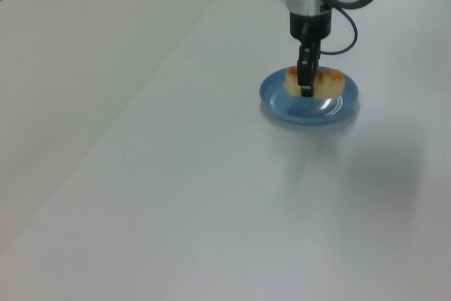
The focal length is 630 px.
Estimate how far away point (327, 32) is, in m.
1.14
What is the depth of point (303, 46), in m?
1.14
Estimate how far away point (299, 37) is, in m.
1.14
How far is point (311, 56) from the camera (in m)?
1.15
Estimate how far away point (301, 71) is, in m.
1.15
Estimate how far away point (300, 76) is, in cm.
115.7
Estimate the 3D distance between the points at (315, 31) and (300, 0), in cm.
6.7
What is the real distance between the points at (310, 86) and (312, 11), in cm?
15.8
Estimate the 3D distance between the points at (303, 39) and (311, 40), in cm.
1.3
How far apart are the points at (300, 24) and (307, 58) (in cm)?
6.3
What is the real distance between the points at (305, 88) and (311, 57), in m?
0.07
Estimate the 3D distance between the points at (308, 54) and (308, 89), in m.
0.08
